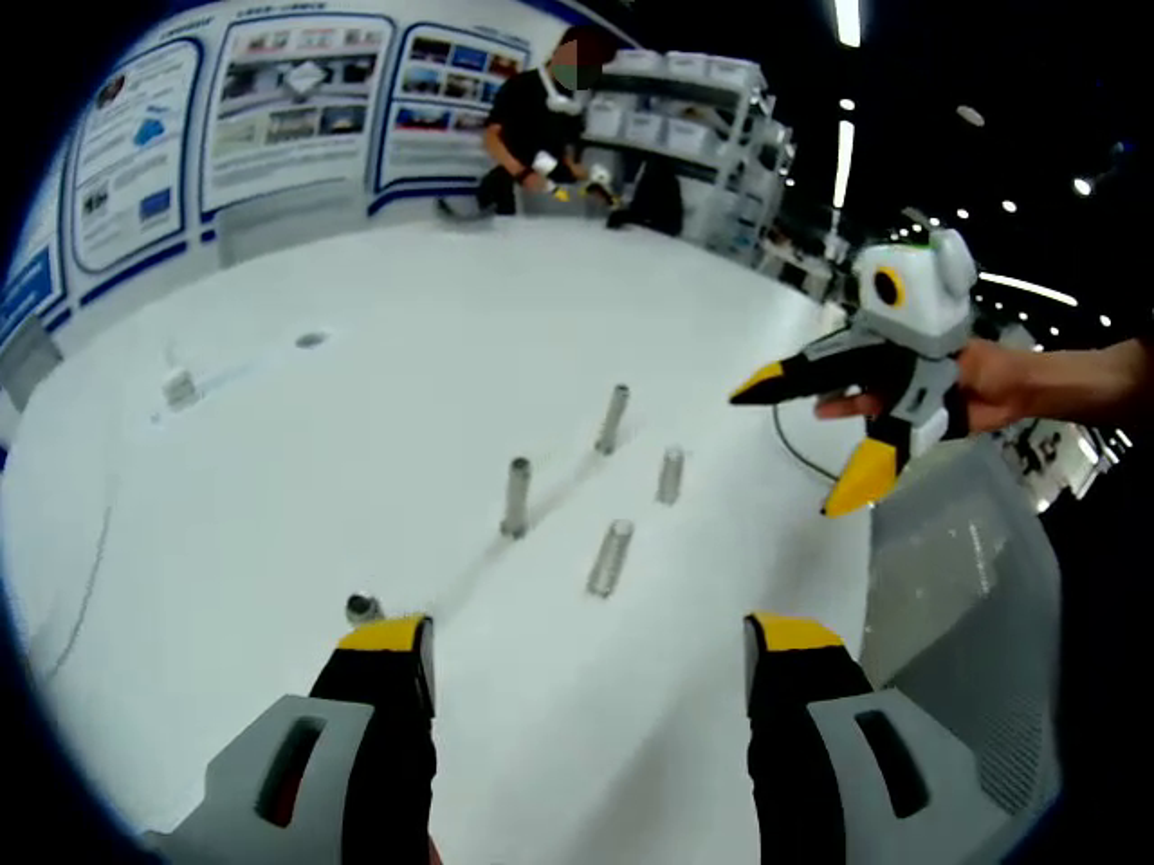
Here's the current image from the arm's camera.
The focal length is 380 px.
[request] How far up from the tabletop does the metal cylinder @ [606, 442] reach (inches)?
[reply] 2.2 inches
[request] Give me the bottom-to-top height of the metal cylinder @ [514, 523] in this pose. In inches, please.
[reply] 2.3 inches
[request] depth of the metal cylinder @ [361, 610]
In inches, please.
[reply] 4.7 inches
